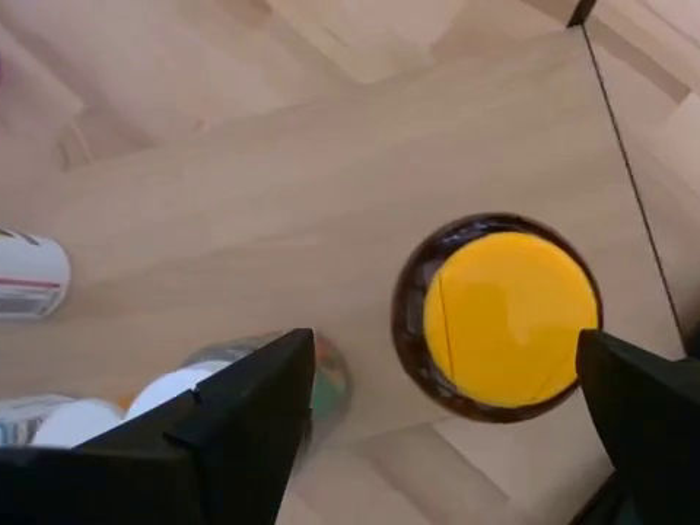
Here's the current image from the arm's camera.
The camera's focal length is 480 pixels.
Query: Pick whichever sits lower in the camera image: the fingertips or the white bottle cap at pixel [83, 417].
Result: the white bottle cap at pixel [83, 417]
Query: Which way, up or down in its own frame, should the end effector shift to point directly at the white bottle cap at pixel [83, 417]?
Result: down
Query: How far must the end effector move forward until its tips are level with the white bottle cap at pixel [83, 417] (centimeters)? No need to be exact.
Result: 7
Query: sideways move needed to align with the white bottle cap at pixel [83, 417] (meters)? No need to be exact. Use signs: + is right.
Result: -0.15
